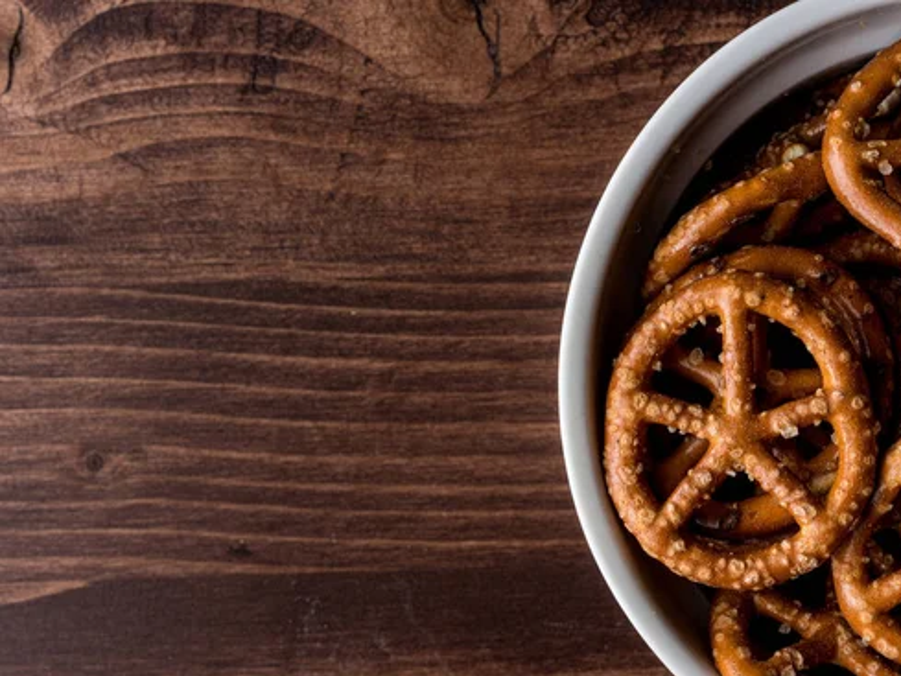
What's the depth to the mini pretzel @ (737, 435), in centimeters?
approx. 25.6cm
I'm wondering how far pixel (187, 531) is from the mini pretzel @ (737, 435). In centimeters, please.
approx. 9.5cm
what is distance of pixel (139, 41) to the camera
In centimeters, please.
approx. 28.9cm
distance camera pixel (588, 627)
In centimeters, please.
approx. 29.3cm
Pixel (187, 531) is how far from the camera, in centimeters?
approx. 29.6cm
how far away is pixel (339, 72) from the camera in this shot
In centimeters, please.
approx. 28.6cm
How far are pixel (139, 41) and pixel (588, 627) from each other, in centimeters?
approx. 11.7cm
